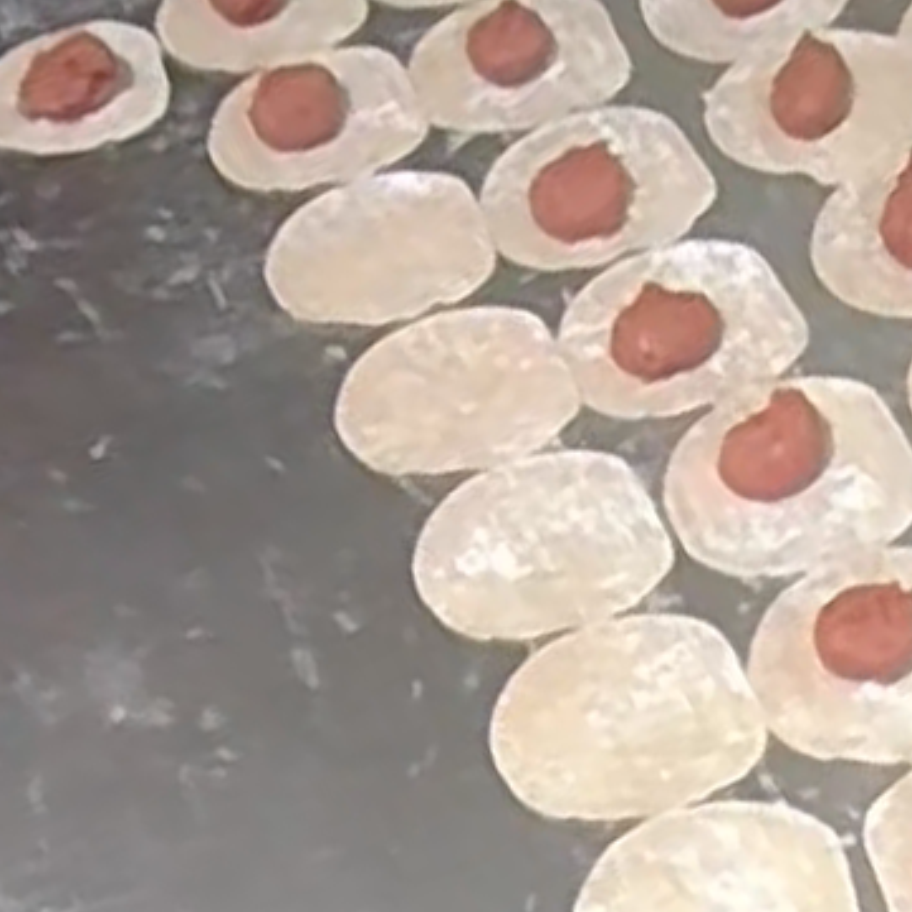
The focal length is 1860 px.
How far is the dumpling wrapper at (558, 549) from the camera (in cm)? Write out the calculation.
Edge pixels: (415, 589), (657, 508)
True size ≈ 8.5 cm
Apparent size = √((657 − 415)² + (589 − 508)²) = 255 px
Distance = focal length × true size ÷ apparent size = 1860 × 8.5 ÷ 255 = 62.0 cm
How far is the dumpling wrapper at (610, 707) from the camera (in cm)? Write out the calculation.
Edge pixels: (488, 732), (767, 730)
True size ≈ 8.7 cm
Apparent size = √((767 − 488)² + (732 − 730)²) = 279 px
Distance = focal length × true size ÷ apparent size = 1860 × 8.7 ÷ 279 = 58.0 cm
